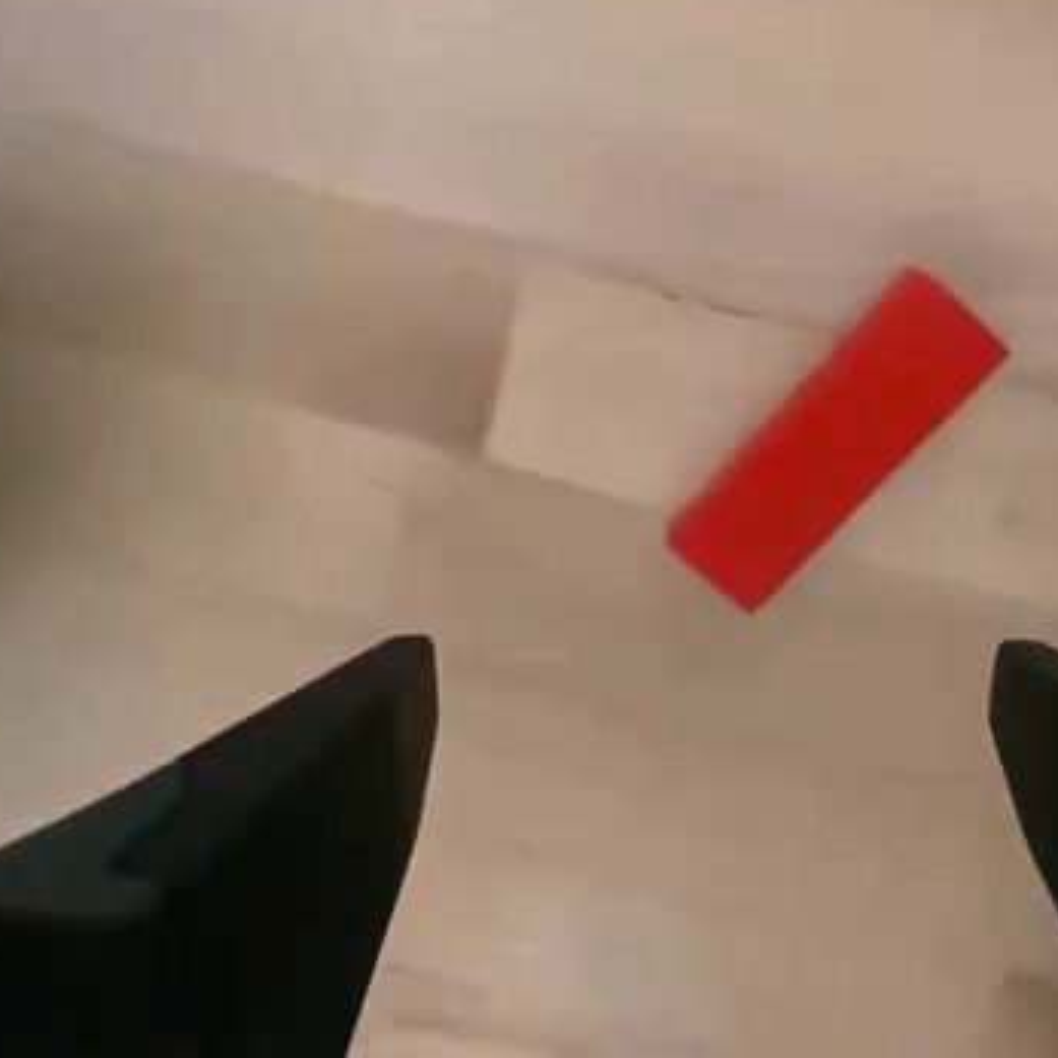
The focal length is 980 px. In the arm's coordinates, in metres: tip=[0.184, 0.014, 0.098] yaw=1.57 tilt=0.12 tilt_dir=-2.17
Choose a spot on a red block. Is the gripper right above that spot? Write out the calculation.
Red block: pixel (839, 437)
Going straight down, the gripper lands at: (733, 450)
Error right in the picture ≈ 0.022 m
Error up in the picture ≈ 0.005 m
Picture right, in the arm's axes = (cos(yaw), sin(yaw)) = (cos(1.57), sin(1.57)) = (0.001, 1.000)
Picture up, in the arm's axes = (-sin(yaw), cos(yaw)) = (-1.000, 0.001)
Move = error right · picture right + error up · picture up = 0.022 · (0.001, 1.000) + 0.005 · (-1.000, 0.001) = (-0.005, 0.022) m
New position = tip + move = (0.184, 0.014) + (-0.005, 0.022) = (0.179, 0.036) m
Length of the move = √((-0.005)² + 0.022²) = 0.023 m
Lined up (within 0.02 m)? 0.023 ≥ 0.02, so no
